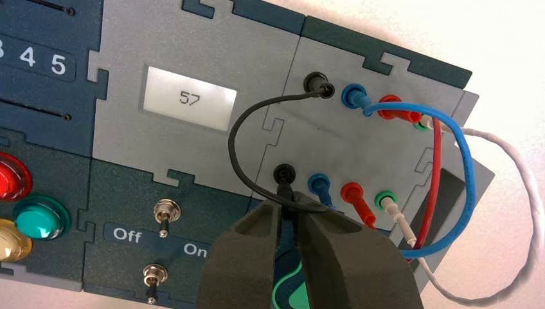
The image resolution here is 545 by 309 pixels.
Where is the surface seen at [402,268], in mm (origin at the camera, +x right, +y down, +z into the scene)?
(35, 31, 72)

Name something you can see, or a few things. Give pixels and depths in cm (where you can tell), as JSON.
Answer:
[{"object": "screen", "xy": [189, 98], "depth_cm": 15.3}, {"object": "black wire", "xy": [232, 151]}]

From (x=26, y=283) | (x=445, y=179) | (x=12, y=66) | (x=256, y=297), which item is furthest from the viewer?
(x=26, y=283)

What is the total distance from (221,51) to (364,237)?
4.50 inches

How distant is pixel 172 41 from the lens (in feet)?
0.467

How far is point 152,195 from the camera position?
0.173 metres

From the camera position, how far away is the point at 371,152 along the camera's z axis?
0.167 metres

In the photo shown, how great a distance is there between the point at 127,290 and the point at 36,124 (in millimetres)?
128

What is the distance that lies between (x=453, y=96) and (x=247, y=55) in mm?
119

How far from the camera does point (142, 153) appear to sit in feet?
0.536

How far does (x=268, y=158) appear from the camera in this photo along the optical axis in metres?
0.166

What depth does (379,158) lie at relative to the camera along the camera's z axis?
16.9cm

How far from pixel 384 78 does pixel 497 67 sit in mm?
68

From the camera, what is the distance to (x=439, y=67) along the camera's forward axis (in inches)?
5.88

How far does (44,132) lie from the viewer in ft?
0.515

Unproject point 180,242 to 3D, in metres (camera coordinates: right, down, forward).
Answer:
(-0.061, 0.061, 0.185)

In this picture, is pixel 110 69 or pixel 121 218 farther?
pixel 121 218

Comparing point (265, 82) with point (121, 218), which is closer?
point (265, 82)
